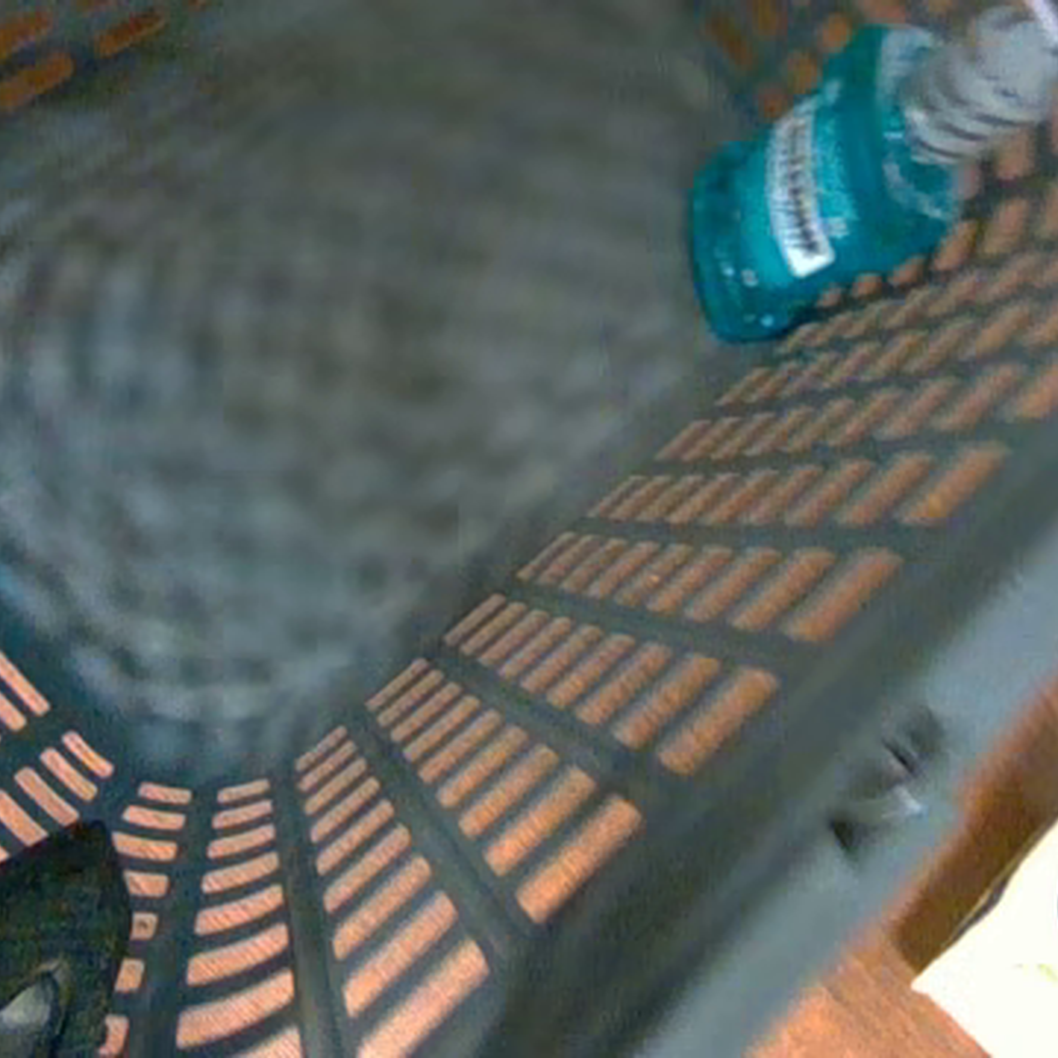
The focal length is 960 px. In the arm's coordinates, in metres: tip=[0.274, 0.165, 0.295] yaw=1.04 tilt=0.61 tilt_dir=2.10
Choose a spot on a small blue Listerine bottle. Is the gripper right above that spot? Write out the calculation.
Small blue Listerine bottle: pixel (824, 201)
Going straight down, the gripper lands at: (355, 667)
Error right in the picture ≈ 0.137 m
Error up in the picture ≈ 0.158 m
Picture right, in the arm's axes = (cos(yaw), sin(yaw)) = (cos(1.04), sin(1.04)) = (0.506, 0.862)
Picture up, in the arm's axes = (-sin(yaw), cos(yaw)) = (-0.862, 0.506)
Move = error right × picture right + error up × picture up = 0.137 × (0.506, 0.862) + 0.158 × (-0.862, 0.506) = (-0.067, 0.198) m
New position = tip + move = (0.274, 0.165) + (-0.067, 0.198) = (0.207, 0.363) m
Length of the move = √((-0.067)² + 0.198²) = 0.209 m
Lined up (within 0.02 m)? 0.209 ≥ 0.02, so no
